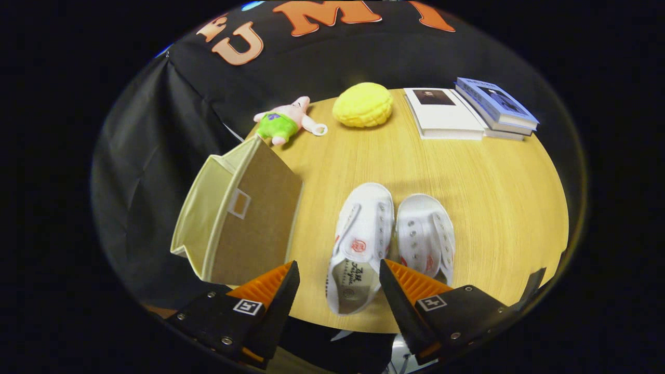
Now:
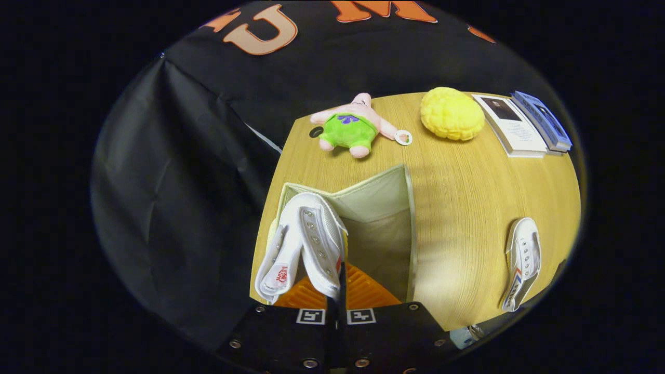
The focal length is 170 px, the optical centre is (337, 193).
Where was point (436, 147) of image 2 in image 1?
[343, 135]
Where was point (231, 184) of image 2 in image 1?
hidden
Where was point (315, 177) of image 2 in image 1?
hidden
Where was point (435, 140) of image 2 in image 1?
[346, 130]
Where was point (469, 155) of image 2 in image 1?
[373, 139]
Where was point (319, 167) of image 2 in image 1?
hidden
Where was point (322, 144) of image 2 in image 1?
[255, 136]
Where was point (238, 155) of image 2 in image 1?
[212, 148]
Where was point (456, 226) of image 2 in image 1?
[336, 199]
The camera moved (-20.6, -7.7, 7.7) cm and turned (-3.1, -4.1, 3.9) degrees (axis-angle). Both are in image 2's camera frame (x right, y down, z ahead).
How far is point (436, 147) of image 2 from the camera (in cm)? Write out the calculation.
Same point in image 1: (343, 135)
Lens distortion: too large to triangulate
Depth by eye: about 35.2 cm
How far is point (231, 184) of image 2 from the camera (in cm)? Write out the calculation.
Same point in image 1: hidden, so can't triangulate
Depth by eye: about 68.5 cm
